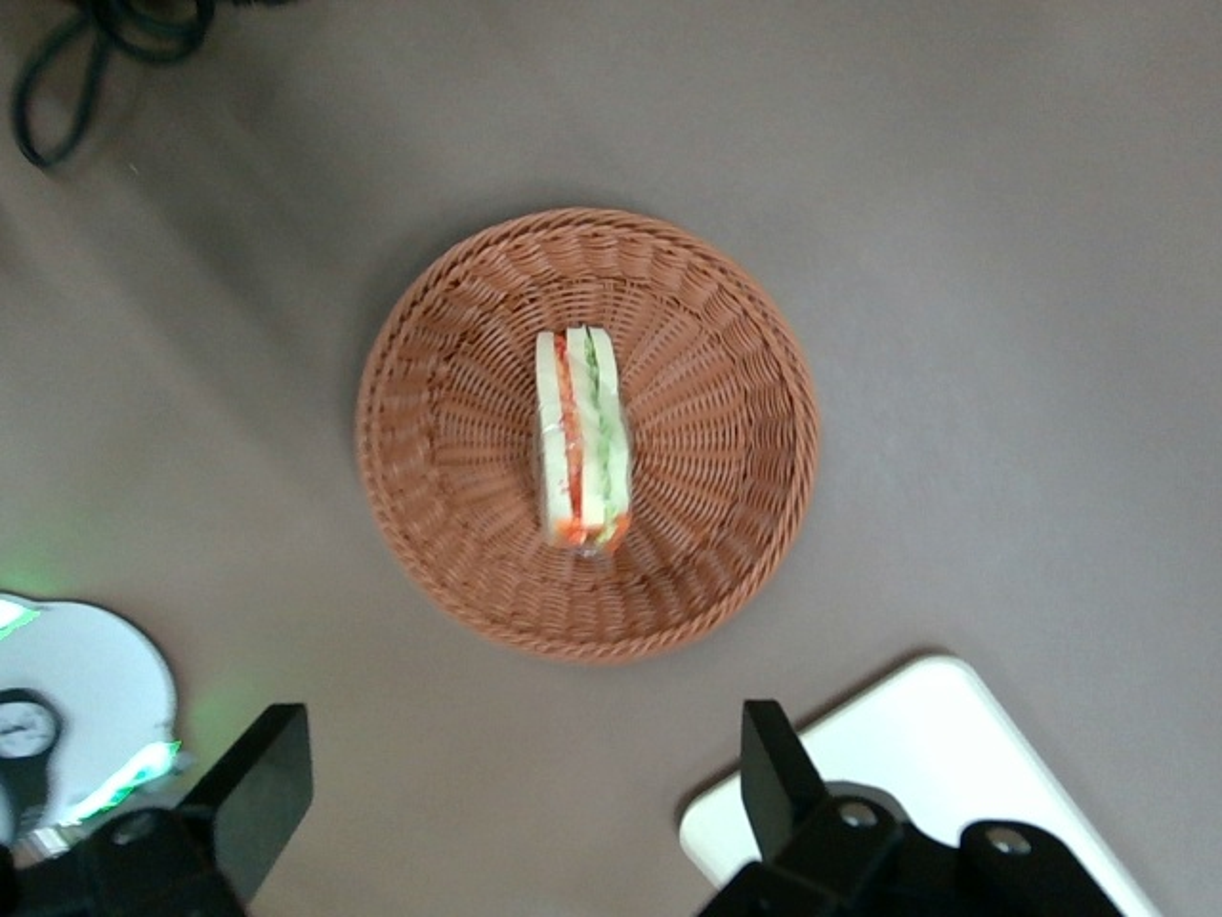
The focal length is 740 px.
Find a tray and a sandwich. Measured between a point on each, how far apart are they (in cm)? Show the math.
Tray: pixel (936, 746), depth: about 57.2 cm
Sandwich: pixel (581, 440), depth: about 42.4 cm
Gap in the image plane: about 35.5 cm
Depth gap = 57.2 - 42.4 = 14.8 cm
Straight-line distance = sqrt(gap in the image plane^2 + depth gap^2) = sqrt(35.5^2 + 14.8^2) = 38.5 cm
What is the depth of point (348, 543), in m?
0.552
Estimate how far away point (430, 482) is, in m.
0.517
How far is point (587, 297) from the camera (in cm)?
48.7
